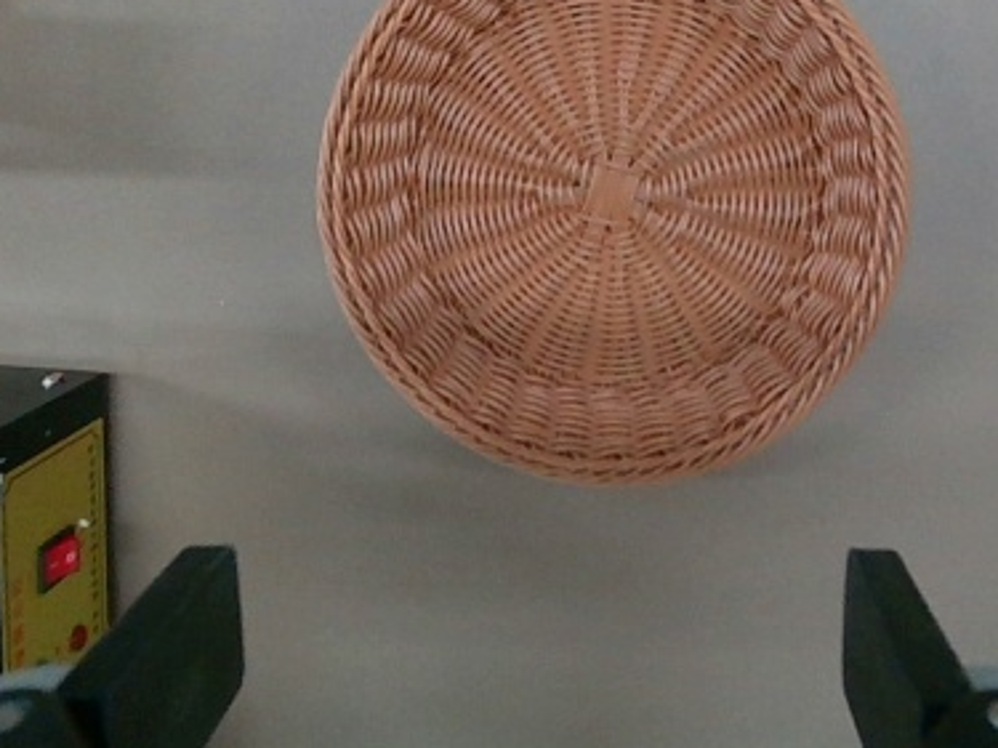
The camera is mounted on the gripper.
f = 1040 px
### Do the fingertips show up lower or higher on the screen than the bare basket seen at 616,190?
lower

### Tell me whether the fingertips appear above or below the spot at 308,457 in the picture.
below

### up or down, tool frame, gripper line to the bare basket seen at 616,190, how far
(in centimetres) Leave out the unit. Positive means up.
1.1

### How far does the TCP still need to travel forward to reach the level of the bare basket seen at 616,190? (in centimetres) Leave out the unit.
39.5

